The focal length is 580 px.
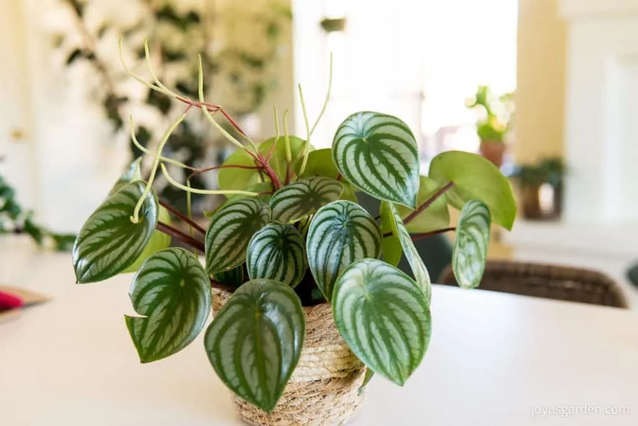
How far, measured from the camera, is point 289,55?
3332 millimetres

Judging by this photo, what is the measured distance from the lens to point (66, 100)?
2691mm

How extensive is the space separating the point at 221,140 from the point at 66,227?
0.96 m

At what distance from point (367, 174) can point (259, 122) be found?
310 centimetres

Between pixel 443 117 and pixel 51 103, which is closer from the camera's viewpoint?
pixel 51 103

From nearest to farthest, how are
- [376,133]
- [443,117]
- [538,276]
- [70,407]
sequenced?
[376,133] → [70,407] → [538,276] → [443,117]

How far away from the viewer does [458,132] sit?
312 cm

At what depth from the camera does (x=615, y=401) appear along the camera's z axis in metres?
0.62

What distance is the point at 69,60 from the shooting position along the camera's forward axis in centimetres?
253

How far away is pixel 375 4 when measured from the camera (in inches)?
127

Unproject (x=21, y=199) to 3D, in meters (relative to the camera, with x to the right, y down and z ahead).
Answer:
(-1.32, -0.06, 2.56)

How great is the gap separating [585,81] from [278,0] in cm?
179

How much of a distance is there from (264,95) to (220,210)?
9.50 feet

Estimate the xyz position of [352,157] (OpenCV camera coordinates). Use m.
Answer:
(0.03, -0.04, 0.46)

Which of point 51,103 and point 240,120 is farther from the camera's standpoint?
point 240,120

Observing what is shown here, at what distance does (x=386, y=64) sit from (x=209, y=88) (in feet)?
3.42

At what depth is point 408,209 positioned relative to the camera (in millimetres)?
618

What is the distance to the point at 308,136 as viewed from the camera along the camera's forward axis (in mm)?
523

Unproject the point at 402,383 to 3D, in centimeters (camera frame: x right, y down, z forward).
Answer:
(6, 12, 42)

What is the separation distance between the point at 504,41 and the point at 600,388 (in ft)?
8.31

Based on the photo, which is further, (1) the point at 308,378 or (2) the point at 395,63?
(2) the point at 395,63

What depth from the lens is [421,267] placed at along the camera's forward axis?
493mm

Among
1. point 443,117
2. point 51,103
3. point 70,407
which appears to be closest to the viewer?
point 70,407
